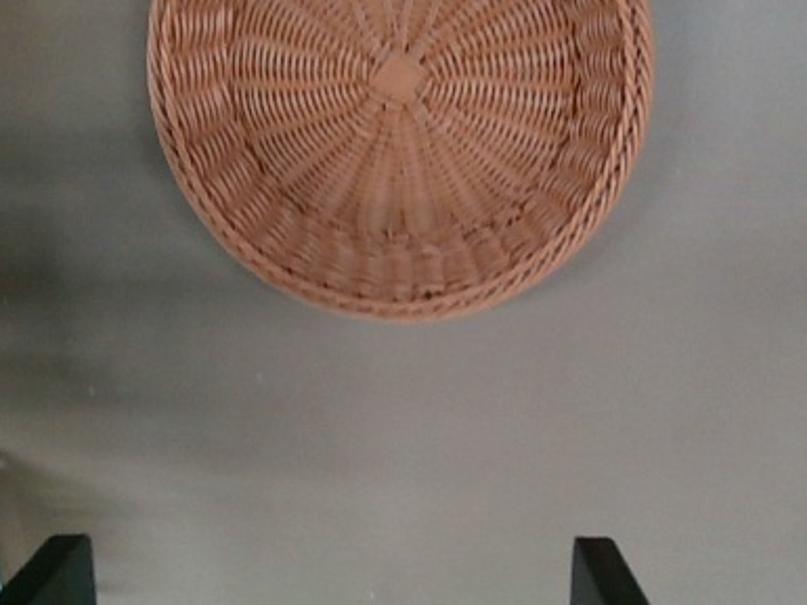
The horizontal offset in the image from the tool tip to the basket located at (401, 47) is 0.015 m to the right.
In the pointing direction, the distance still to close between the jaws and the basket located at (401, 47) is 0.363 m.
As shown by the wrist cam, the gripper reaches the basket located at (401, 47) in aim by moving up.
